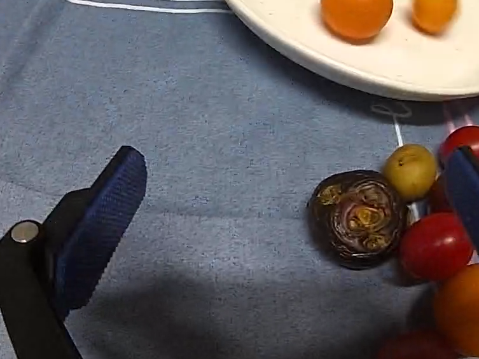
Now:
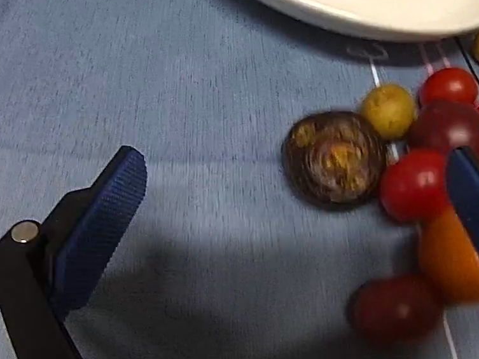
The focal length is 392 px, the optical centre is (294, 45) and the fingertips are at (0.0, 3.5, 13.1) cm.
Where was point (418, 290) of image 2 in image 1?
[433, 346]
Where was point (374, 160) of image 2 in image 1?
[396, 220]
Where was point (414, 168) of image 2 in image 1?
[434, 227]
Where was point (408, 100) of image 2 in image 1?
[431, 161]
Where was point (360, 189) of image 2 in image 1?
[381, 247]
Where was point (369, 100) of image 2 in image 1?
[392, 160]
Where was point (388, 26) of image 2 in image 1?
[413, 85]
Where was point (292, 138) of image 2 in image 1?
[317, 197]
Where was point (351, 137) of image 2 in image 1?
[375, 198]
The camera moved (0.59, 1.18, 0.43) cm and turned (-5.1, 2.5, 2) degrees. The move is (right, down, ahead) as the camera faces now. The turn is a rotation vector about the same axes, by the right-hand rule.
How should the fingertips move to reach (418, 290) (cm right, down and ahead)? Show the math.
Same point in image 1: (433, 346)
Lens distortion: too large to triangulate
Depth by eye ≈ 11.2 cm
Right of the camera ≈ 4.3 cm
Down from the camera ≈ 8.5 cm
Offset = (right, down, depth) - fingertips = (4.3, 8.5, 11.2) - (0.0, 3.5, 13.1) = (4.3, 5.0, -1.9) cm
If I closed now, would that point be between the fingertips? no
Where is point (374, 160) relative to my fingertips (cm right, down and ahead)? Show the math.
Same point in image 1: (396, 220)
Lens distortion: too large to triangulate
Depth by eye ≈ 14.9 cm
Right of the camera ≈ 3.2 cm
Down from the camera ≈ 4.6 cm
Offset = (right, down, depth) - fingertips = (3.2, 4.6, 14.9) - (0.0, 3.5, 13.1) = (3.2, 1.1, 1.8) cm
If I closed now, would that point be between the fingertips? maybe
